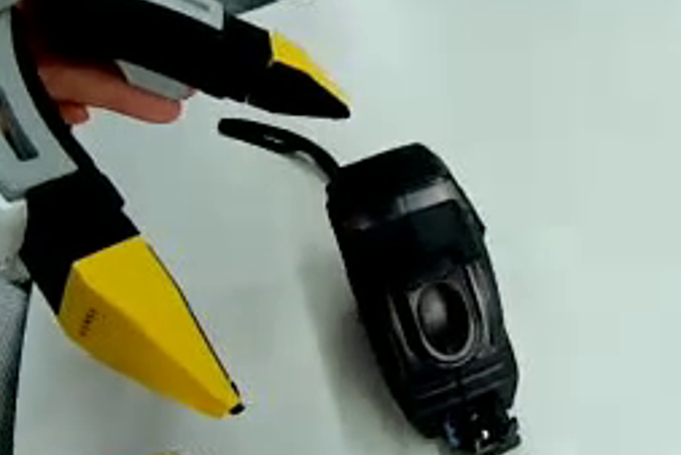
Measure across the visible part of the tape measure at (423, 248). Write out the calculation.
Actual size ≈ 4.6 cm
Edge pixels: (356, 292), (476, 215)
Apparent size = √((476 - 356)² + (292 - 215)²) = 143 px
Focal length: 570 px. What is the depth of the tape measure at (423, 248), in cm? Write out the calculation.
Depth = focal length × actual size / apparent size = 570 × 4.6 / 143 = 18.3 cm
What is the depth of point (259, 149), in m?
0.348
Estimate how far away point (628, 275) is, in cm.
24.4
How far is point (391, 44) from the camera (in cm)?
41.7
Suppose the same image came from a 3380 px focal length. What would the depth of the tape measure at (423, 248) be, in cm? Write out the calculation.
Depth = focal length × actual size / apparent size = 3380 × 4.6 / 143 = 108.7 cm
